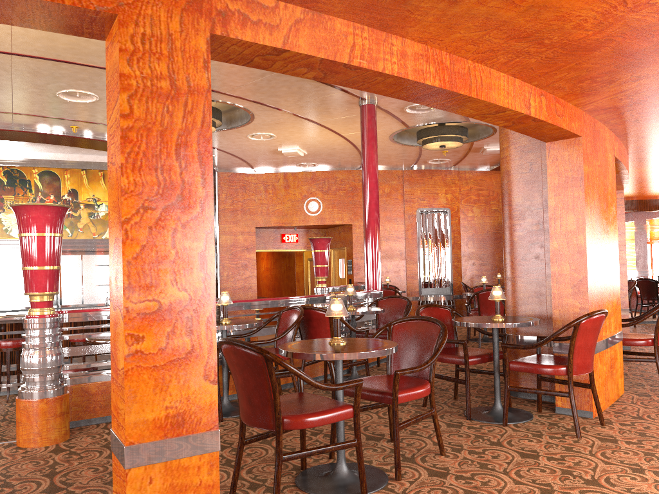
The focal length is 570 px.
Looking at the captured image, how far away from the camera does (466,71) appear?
310cm

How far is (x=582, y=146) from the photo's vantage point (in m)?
4.18

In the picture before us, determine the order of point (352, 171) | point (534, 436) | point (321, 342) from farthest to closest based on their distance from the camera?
point (352, 171) → point (534, 436) → point (321, 342)

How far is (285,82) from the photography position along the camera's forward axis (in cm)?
628

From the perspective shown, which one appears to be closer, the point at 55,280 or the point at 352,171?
the point at 55,280

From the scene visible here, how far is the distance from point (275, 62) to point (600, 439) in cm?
303

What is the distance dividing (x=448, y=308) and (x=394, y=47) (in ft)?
8.78

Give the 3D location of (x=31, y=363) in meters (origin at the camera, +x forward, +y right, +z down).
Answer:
(3.82, -1.99, 0.73)

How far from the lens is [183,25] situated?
2.15 meters

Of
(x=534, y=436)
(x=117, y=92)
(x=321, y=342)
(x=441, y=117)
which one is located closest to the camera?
(x=117, y=92)

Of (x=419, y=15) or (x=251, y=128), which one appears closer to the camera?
(x=419, y=15)

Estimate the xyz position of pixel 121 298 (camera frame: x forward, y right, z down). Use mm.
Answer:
(2026, -739, 156)

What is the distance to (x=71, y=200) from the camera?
34.9 ft

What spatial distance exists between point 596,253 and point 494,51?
6.82 ft

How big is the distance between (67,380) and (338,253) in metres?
8.53

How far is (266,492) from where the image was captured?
2.91 meters

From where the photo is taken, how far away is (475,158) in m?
11.0

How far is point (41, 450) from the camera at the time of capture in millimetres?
3712

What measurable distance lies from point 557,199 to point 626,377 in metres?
2.35

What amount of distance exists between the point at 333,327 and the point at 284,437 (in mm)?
1308

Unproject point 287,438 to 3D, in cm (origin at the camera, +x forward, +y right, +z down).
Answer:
(384, -28, 123)

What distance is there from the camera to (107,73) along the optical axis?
2216 millimetres

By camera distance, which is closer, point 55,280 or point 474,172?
point 55,280
